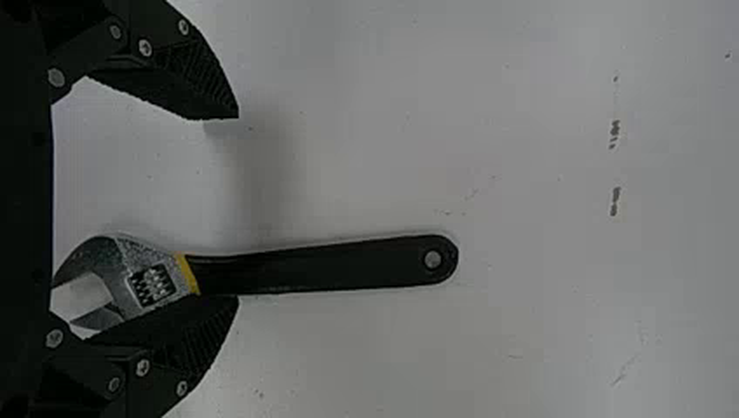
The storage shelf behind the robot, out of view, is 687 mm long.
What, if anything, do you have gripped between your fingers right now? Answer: Nothing is gripped, as your fingers are spread apart, though a wrench lies right by the lower one.
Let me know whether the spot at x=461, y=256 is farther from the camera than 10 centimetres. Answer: Yes.
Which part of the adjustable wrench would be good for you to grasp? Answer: The middle of its handle.
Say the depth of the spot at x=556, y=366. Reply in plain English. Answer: Measured from the camera, the spot at x=556, y=366 is 20.3 centimetres away.
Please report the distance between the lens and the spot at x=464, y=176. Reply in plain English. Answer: The camera sees the spot at x=464, y=176 at a depth of 19.8 centimetres.
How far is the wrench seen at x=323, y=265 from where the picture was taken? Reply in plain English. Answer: The depth of the wrench seen at x=323, y=265 is 18.5 centimetres.
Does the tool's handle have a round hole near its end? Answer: Yes, it does.
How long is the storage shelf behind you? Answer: 687 mm
